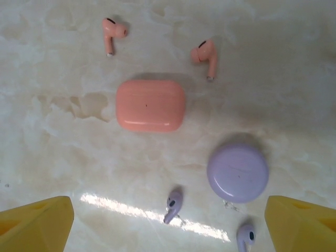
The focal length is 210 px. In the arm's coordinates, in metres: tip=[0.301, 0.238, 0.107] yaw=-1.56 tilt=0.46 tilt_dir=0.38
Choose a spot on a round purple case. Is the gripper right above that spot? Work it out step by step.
Round purple case: at (237, 172)
Going straight down, the gripper lands at: (187, 164)
Gap right in the picture ≈ 0.042 m
Gap up in the picture ≈ -0.001 m
Picture right, in the arm's axes = (cos(yaw), sin(yaw)) = (cos(-1.56), sin(-1.56)) = (0.011, -1.000)
Picture up, in the arm's axes = (-sin(yaw), cos(yaw)) = (1.000, 0.011)
Move = gap right × picture right + gap up × picture up = 0.042 × (0.011, -1.000) + (-0.001) × (1.000, 0.011) = (-0.001, -0.042) m
Goal = tip + move = (0.301, 0.238) + (-0.001, -0.042) = (0.300, 0.196) m
Length of the move = √((-0.001)² + (-0.042)²) = 0.042 m
Lined up (within 0.02 m)? 0.042 ≥ 0.02, so no
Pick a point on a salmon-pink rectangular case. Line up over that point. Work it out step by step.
Salmon-pink rectangular case: at (150, 105)
Going straight down, the gripper lands at: (187, 164)
Gap right in the picture ≈ -0.028 m
Gap up in the picture ≈ 0.052 m
Picture right, in the arm's axes = (cos(yaw), sin(yaw)) = (cos(-1.56), sin(-1.56)) = (0.011, -1.000)
Picture up, in the arm's axes = (-sin(yaw), cos(yaw)) = (1.000, 0.011)
Move = gap right × picture right + gap up × picture up = -0.028 × (0.011, -1.000) + 0.052 × (1.000, 0.011) = (0.052, 0.029) m
Goal = tip + move = (0.301, 0.238) + (0.052, 0.029) = (0.353, 0.267) m
Length of the move = √(0.052² + 0.029²) = 0.060 m
Lined up before moving (within 0.02 m)? 0.060 ≥ 0.02, so no
